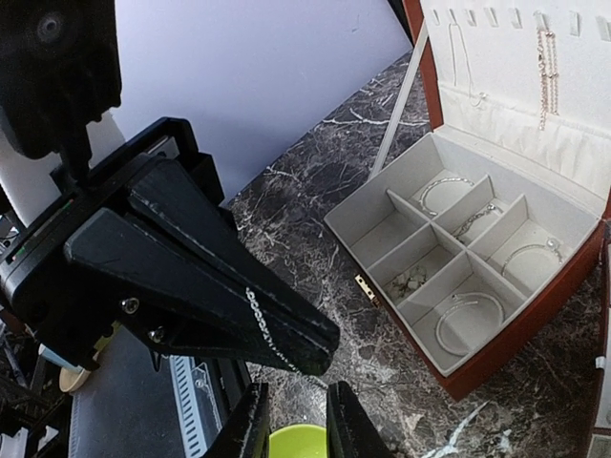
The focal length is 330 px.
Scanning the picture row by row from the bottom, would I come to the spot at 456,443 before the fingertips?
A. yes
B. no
A.
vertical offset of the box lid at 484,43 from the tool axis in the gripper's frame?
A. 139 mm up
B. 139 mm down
A.
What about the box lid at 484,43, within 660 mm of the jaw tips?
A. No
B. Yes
B.
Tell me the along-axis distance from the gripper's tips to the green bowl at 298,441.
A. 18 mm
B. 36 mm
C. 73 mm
C.
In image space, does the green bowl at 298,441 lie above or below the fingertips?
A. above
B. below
B.
